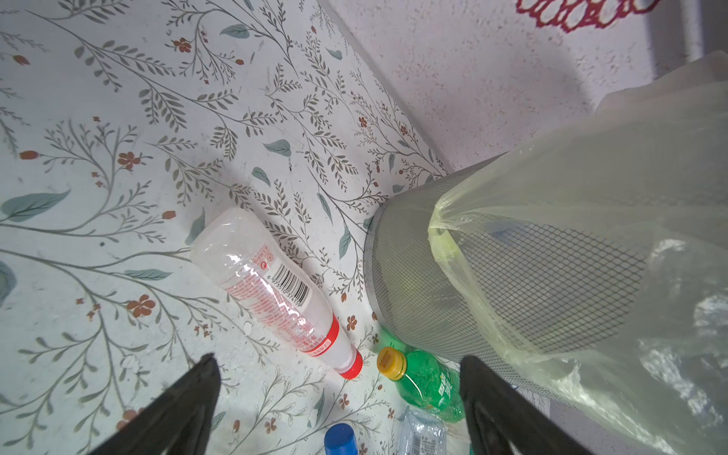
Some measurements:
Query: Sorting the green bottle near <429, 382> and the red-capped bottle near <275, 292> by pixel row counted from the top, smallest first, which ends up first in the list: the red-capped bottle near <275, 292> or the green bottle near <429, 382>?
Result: the red-capped bottle
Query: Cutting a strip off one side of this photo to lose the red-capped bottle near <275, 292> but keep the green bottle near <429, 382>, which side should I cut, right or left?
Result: left
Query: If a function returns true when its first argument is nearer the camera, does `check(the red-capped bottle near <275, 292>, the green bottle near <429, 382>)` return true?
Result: yes
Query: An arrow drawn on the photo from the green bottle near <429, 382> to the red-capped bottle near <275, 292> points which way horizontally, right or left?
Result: left
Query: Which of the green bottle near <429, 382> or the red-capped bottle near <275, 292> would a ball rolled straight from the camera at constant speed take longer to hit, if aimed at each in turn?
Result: the green bottle
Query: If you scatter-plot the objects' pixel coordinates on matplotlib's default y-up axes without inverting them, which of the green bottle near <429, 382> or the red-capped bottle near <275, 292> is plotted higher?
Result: the green bottle
